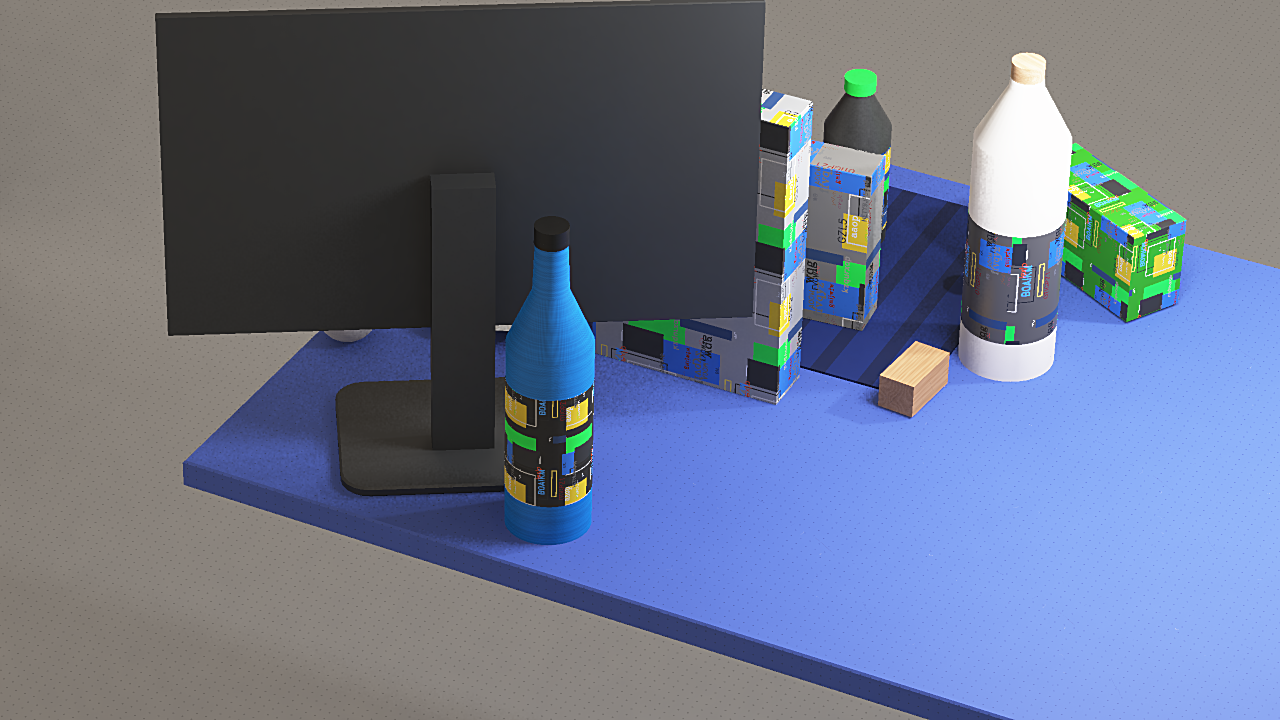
[INFO] camera-to-box at <843, 235> distance: 14 feet
[INFO] dist the box at <843, 235> to the surface at <157, 236>: 7 feet
[INFO] greater camera distance (the surface at <1117, 142>, the bottle at <549, 402>): The surface at <1117, 142>
[INFO] the surface at <347, 386>–the bottle at <549, 402> distance: 1 foot
[INFO] the surface at <157, 236> vs the surface at <347, 386> nearer: The surface at <347, 386>
[INFO] the monitor at <452, 189> depth from viewpoint: 13 feet
[INFO] the surface at <638, 202> observed depth: 13 feet
[INFO] straight-line distance the surface at <395, 448> to the monitor at <452, 189>: 1 foot
